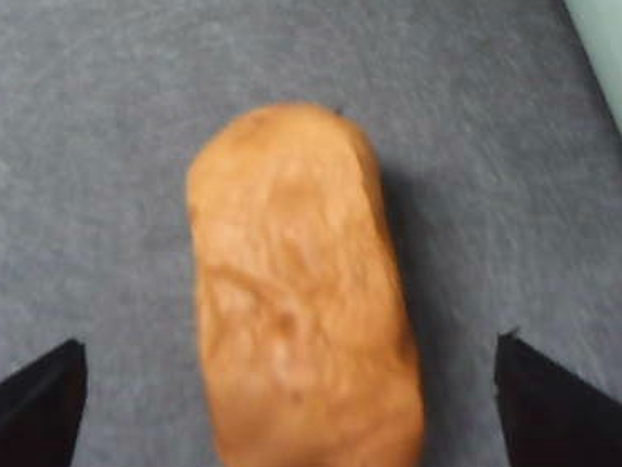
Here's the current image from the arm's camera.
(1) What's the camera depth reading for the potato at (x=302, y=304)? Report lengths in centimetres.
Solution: 16.8 cm
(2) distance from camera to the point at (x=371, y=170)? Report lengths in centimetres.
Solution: 17.8 cm
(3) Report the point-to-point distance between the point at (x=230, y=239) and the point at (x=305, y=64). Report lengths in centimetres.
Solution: 7.7 cm
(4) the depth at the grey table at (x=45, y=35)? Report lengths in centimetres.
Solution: 22.6 cm
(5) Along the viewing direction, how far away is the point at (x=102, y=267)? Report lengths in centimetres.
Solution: 20.9 cm
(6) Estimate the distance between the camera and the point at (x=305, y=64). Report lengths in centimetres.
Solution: 22.6 cm
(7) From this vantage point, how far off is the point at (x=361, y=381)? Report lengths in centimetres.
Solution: 16.5 cm
